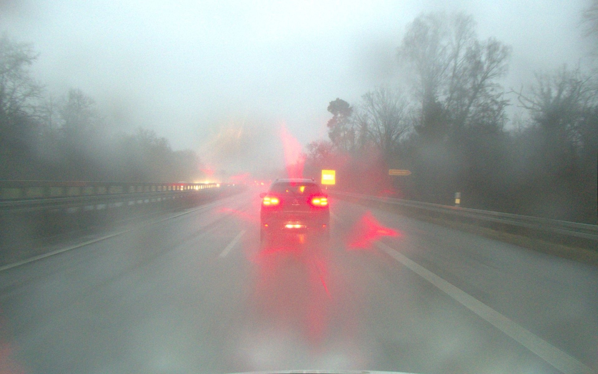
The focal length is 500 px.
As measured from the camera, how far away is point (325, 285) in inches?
460

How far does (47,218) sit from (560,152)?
60.1 feet

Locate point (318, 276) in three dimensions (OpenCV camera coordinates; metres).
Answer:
(0.35, 2.05, 11.71)

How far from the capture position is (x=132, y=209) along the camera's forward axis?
2309cm

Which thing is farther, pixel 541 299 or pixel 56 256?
pixel 56 256

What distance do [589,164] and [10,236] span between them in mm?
19514

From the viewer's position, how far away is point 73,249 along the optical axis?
1143 centimetres

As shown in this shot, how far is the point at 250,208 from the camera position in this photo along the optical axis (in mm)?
11898

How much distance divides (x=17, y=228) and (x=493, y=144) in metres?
23.0

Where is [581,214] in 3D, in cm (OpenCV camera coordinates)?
(963, 101, 1746)

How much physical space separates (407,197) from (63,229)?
2516cm

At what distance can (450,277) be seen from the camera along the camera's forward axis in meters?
8.35

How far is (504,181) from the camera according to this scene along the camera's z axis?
27092mm

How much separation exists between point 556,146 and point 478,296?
1503 cm

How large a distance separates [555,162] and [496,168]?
7433 millimetres

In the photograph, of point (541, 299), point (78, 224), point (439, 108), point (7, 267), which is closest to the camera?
point (541, 299)

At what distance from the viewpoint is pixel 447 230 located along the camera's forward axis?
1974 centimetres

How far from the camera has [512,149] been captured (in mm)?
26531

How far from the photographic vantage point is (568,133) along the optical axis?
19352mm

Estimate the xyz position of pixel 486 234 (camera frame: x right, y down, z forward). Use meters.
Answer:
(5.89, 1.56, 16.22)

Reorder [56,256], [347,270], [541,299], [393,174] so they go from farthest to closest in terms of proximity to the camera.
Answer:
[393,174] > [347,270] > [56,256] > [541,299]

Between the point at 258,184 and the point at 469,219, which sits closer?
the point at 258,184

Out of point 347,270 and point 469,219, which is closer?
point 347,270
